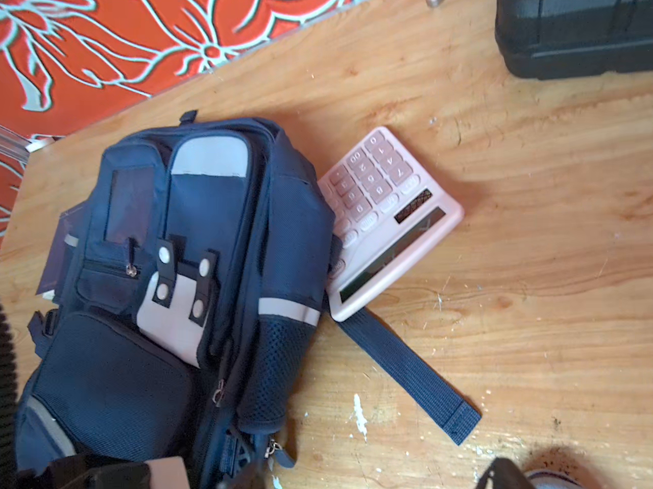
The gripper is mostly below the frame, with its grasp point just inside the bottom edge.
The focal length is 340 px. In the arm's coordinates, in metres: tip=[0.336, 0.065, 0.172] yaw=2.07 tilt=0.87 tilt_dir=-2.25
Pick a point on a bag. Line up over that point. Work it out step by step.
Bag: pixel (173, 339)
Spot straight below the gripper: (472, 430)
Offset right in the picture ≈ -0.235 m
Offset up in the picture ≈ 0.067 m
Picture right, in the arm's axes = (cos(yaw), sin(yaw)) = (cos(2.07), sin(2.07)) = (-0.479, 0.878)
Picture up, in the arm's axes = (-sin(yaw), cos(yaw)) = (-0.878, -0.479)
Move = offset right × picture right + offset up × picture up = -0.235 × (-0.479, 0.878) + 0.067 × (-0.878, -0.479) = (0.054, -0.238) m
New position = tip + move = (0.336, 0.065) + (0.054, -0.238) = (0.390, -0.173) m
Distance to move = √(0.054² + (-0.238)²) = 0.244 m
Lined up to begin with (within 0.02 m)? 0.244 ≥ 0.02, so no
